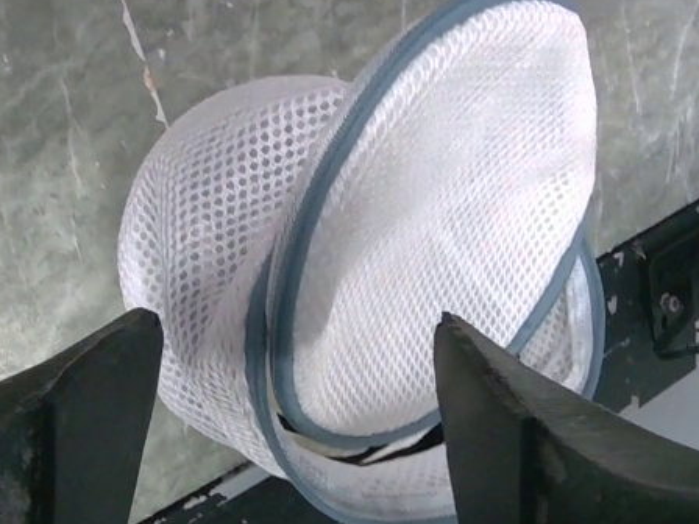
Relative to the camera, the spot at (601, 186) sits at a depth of 42.4 centimeters.
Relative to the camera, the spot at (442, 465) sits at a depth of 23.8 centimeters.
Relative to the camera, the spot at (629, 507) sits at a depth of 5.6 centimeters.
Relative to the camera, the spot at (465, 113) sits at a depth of 20.2 centimeters.
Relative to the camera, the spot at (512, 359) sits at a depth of 11.4 centimeters.
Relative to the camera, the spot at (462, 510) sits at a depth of 12.0 centimeters.
